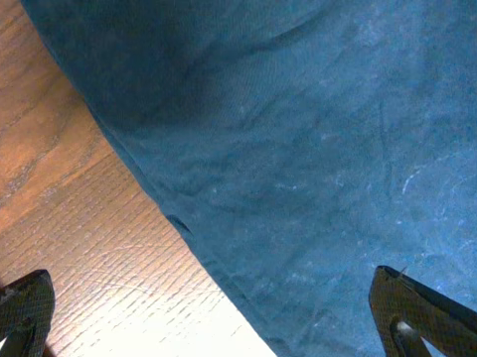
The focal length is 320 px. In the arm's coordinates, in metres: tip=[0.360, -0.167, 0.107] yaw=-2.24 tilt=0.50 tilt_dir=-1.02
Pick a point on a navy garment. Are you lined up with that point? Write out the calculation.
Navy garment: pixel (314, 122)
Where the gripper would land: (176, 239)
Gap right in the picture ~ 0.088 m
Gap up in the picture ~ 0.076 m
Picture right, in the arm's axes = (cos(yaw), sin(yaw)) = (cos(-2.24), sin(-2.24)) = (-0.620, -0.784)
Picture up, in the arm's axes = (-sin(yaw), cos(yaw)) = (0.784, -0.620)
Move = gap right * picture right + gap up * picture up = 0.088 * (-0.620, -0.784) + 0.076 * (0.784, -0.620) = (0.005, -0.116) m
New position = tip + move = (0.360, -0.167) + (0.005, -0.116) = (0.365, -0.283) m
Distance to move = sqrt(0.005**2 + (-0.116)**2) = 0.116 m
Lined up (within 0.02 m)? 0.116 >= 0.02, so no
